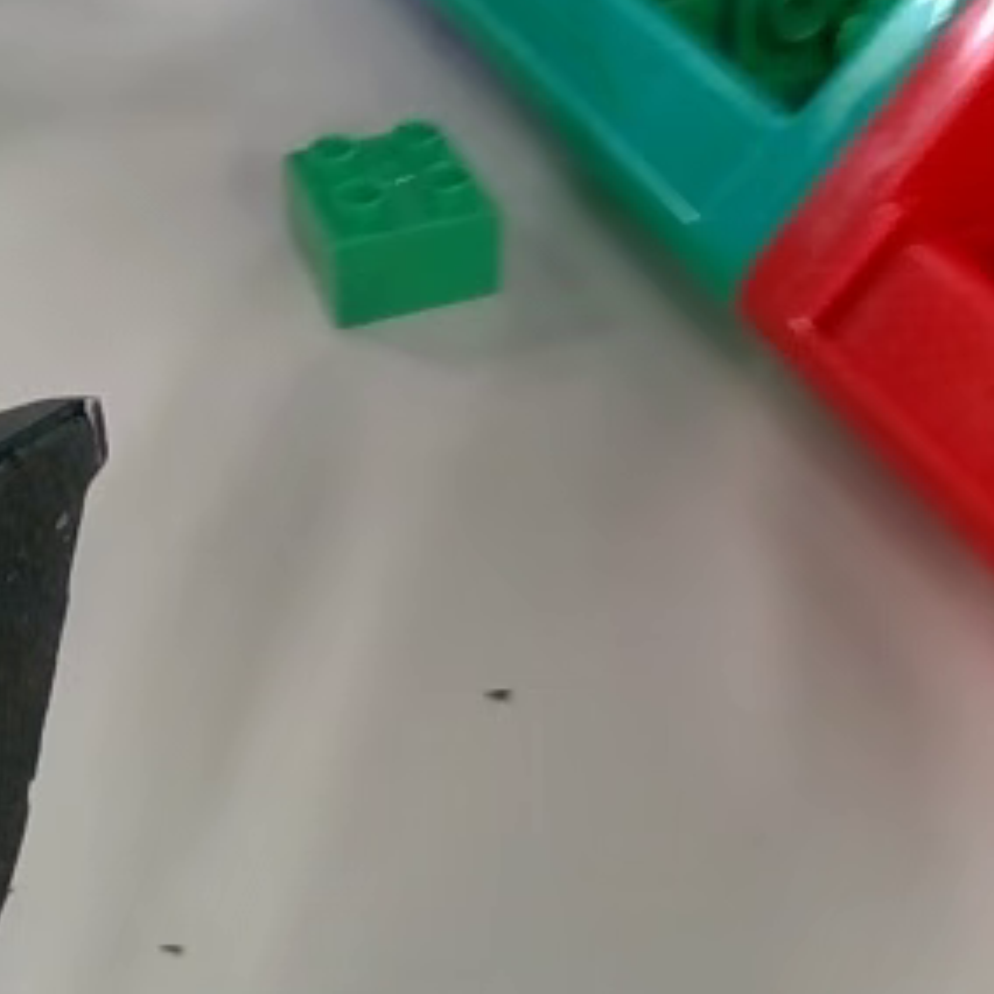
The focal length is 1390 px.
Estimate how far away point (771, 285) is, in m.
0.22
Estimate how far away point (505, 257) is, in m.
0.27
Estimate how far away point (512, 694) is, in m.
0.19
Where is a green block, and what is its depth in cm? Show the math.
Location: (397, 225)
Endpoints: (298, 241), (493, 197)
Apparent span = √((493 - 298)² + (241 - 197)²) = 200 px
True span ≈ 3.7 cm
Depth = focal length · true span / apparent span = 1390 · 3.7 / 200 = 25.7 cm
